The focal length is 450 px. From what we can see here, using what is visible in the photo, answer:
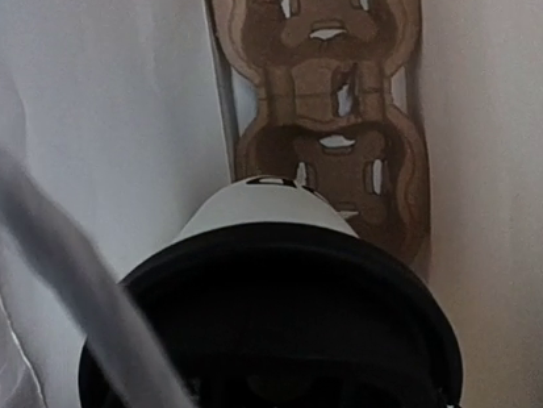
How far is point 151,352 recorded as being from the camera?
0.258ft

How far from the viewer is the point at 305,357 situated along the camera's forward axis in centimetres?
6.8

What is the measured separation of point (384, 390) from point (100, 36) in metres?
0.237

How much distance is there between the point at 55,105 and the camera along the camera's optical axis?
0.766ft

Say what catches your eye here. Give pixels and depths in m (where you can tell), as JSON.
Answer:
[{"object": "brown cardboard cup carrier", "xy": [320, 57]}, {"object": "takeout coffee", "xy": [266, 229], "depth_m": 0.085}]

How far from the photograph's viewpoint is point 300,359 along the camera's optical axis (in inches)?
2.69

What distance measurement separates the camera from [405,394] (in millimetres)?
73

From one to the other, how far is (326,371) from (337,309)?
12mm

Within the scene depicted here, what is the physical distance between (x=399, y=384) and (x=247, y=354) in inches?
1.07

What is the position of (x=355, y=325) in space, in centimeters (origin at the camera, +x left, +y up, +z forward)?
(-1.5, -2.1, 7.6)

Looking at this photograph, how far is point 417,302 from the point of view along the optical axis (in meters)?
0.084

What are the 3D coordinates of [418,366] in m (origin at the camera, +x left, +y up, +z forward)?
(-0.027, -0.029, 0.076)

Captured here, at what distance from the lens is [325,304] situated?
0.078m

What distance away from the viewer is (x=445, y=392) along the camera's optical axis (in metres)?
0.086

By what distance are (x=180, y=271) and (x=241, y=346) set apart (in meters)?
0.021
